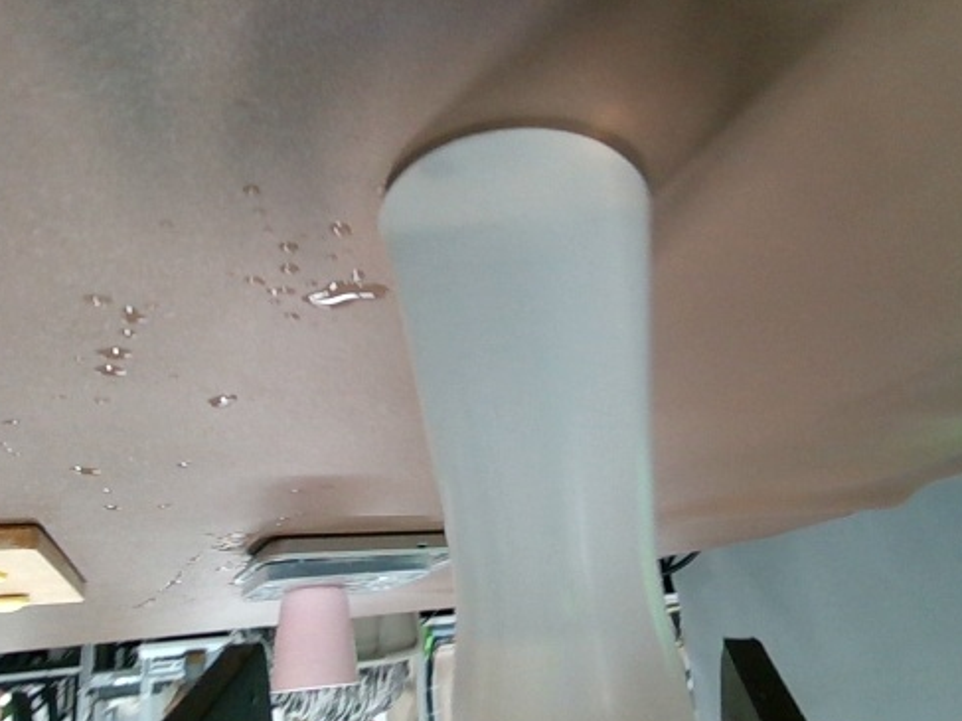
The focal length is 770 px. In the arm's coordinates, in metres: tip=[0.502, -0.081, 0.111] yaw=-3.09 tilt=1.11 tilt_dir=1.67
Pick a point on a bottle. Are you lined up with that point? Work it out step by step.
Bottle: pixel (514, 230)
Going straight down, the gripper lands at: (463, 202)
Offset right in the picture ~ 0.013 m
Offset up in the picture ~ 0.030 m, after correcting for the viewing angle (in raw pixels, the point is below the landing spot)
Picture right, in the arm's axes = (cos(yaw), sin(yaw)) = (cos(-3.09), sin(-3.09)) = (-0.999, -0.052)
Picture up, in the arm's axes = (-sin(yaw), cos(yaw)) = (0.052, -0.999)
Move = offset right * picture right + offset up * picture up = 0.013 * (-0.999, -0.052) + 0.030 * (0.052, -0.999) = (-0.011, -0.031) m
New position = tip + move = (0.502, -0.081) + (-0.011, -0.031) = (0.491, -0.112) m
Distance to move = sqrt((-0.011)**2 + (-0.031)**2) = 0.033 m
Lined up (within 0.02 m)? 0.033 >= 0.02, so no
